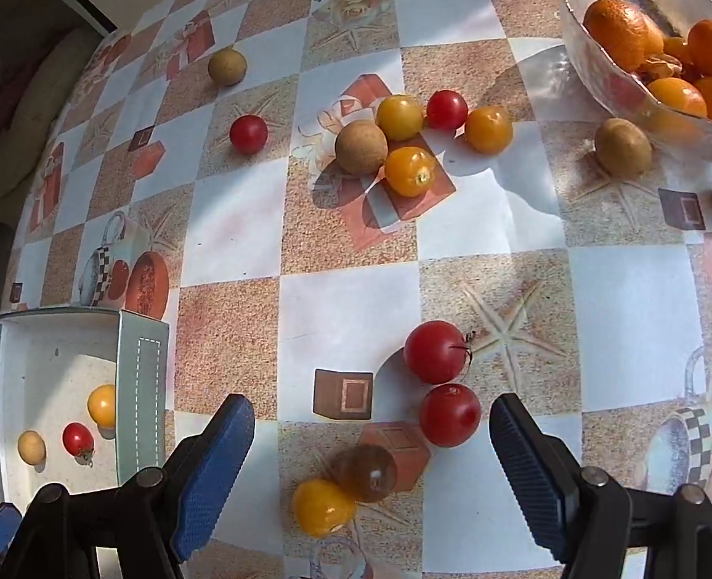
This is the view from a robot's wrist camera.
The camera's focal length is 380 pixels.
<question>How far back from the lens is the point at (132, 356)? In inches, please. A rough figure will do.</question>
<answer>I'd say 6 in.</answer>
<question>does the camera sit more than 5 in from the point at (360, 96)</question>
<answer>yes</answer>
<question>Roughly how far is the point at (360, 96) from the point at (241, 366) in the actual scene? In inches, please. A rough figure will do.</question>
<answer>Looks like 6 in.</answer>
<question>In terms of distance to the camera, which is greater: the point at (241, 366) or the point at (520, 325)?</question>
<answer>My answer is the point at (241, 366).</answer>
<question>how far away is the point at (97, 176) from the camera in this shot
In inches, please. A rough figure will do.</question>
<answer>It's roughly 10 in from the lens.</answer>
